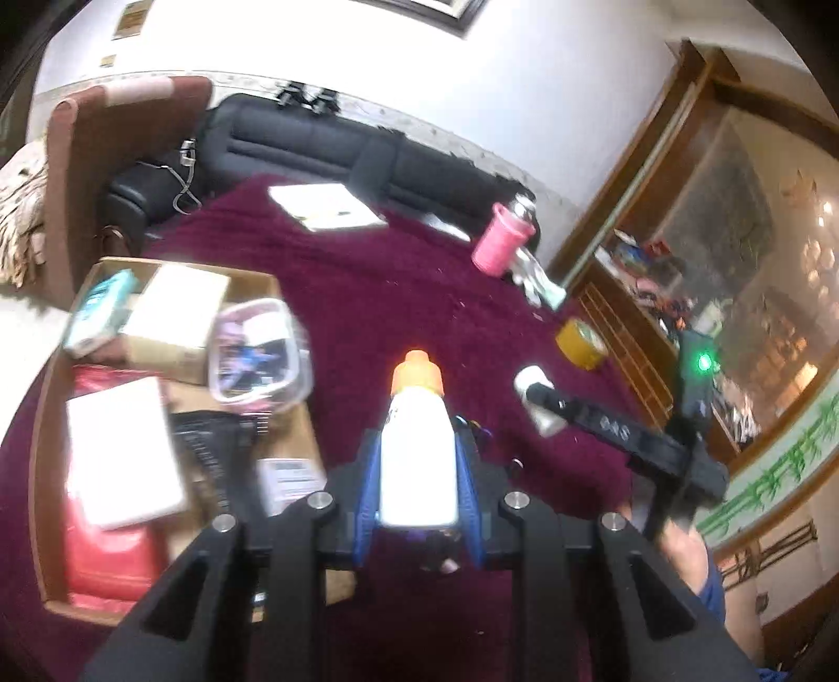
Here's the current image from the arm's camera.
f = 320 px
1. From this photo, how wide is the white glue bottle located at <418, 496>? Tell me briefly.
2.6 centimetres
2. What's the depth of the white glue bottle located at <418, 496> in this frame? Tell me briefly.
Depth: 9.5 centimetres.
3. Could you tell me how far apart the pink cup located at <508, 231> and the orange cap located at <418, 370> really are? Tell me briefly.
Roughly 58.7 centimetres.
